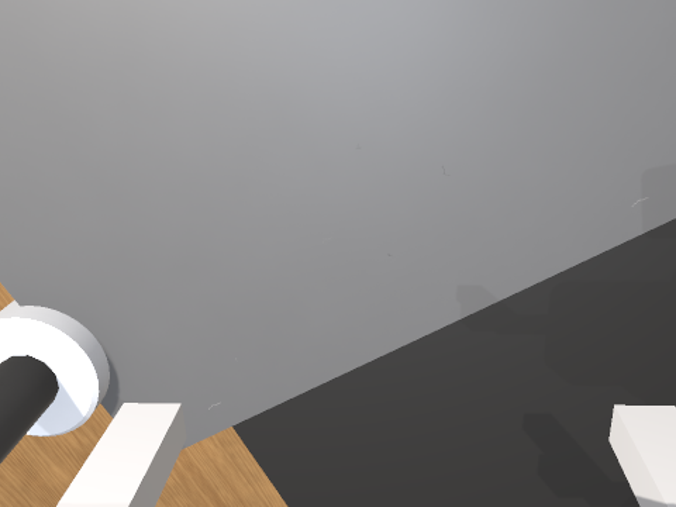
Operator: Give the depth of pixel (504, 206) relative to the camera. (Unit: centimetres)
Robot: 37.9 centimeters
Operator: Looking at this photo, what's the depth of pixel (4, 66)? (Unit: centimetres)
Robot: 37.6 centimeters
Operator: What's the camera depth reading for pixel (223, 499)? (Unit: centimetres)
Robot: 136.1 centimeters
Operator: Could you estimate how far pixel (235, 424) is from the camera? (Unit: centimetres)
Robot: 45.4 centimeters
Operator: What's the range from the camera to pixel (62, 175)? (Unit: centimetres)
Robot: 39.7 centimeters
Operator: quick q: pixel (49, 255) farther from cam than pixel (671, 40)? Reply YES or NO.
Robot: YES
Operator: how far between pixel (235, 424) and pixel (62, 175)
(Unit: centimetres)
Robot: 19.9 centimeters
